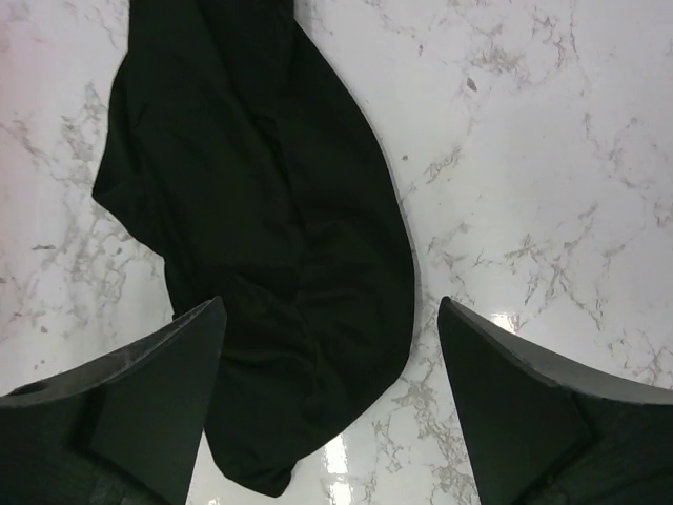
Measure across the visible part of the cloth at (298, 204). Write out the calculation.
Real size ≈ 22.8 cm
Edge pixels: (164, 266), (386, 165)
Size in pixels = sqrt((386 - 164)^2 + (266 - 165)^2) = 244 px
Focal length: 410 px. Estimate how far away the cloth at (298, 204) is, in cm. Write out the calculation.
Distance = focal length * real size / size in pixels = 410 * 22.8 / 244 = 38.3 cm
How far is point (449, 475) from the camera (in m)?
0.317
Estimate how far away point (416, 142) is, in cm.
34.8
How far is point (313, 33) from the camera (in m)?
0.385
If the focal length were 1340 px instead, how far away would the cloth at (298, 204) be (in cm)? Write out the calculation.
Distance = focal length * real size / size in pixels = 1340 * 22.8 / 244 = 125.2 cm
